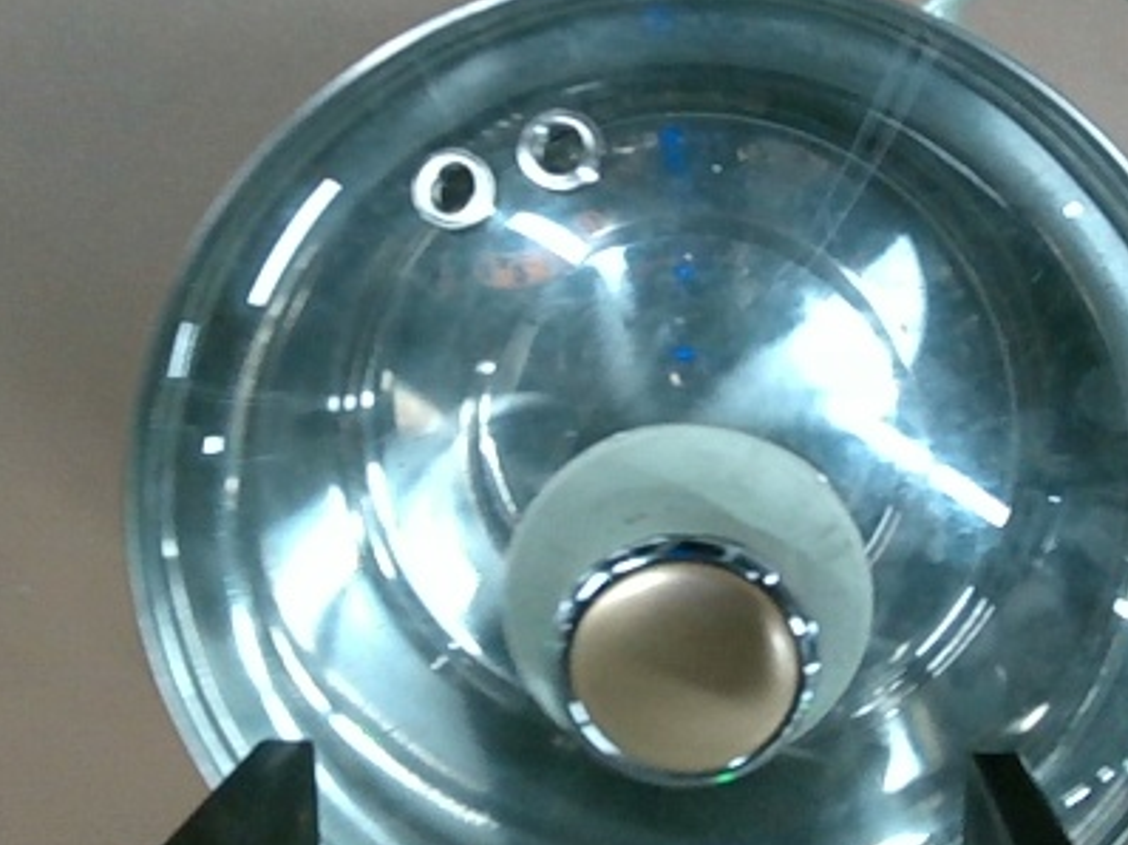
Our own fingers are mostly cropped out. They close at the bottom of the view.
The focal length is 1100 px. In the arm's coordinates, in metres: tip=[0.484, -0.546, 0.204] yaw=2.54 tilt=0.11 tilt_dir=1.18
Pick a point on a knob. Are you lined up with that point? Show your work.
Knob: at (692, 659)
Where the gripper would land: (646, 758)
Error right in the image: about 0.008 m
Error up in the image: about 0.016 m
Image right, in the arm's axes = (cos(yaw), sin(yaw)) = (cos(2.54), sin(2.54)) = (-0.824, 0.566)
Image up, in the arm's axes = (-sin(yaw), cos(yaw)) = (-0.566, -0.824)
Move = error right * image right + error up * image up = 0.008 * (-0.824, 0.566) + 0.016 * (-0.566, -0.824) = (-0.016, -0.009) m
Target = tip + move = (0.484, -0.546) + (-0.016, -0.009) = (0.468, -0.555) m
Length of the move = sqrt((-0.016)^2 + (-0.009)^2) = 0.018 m
Lined up (within 0.02 m)? 0.018 < 0.02, so yes
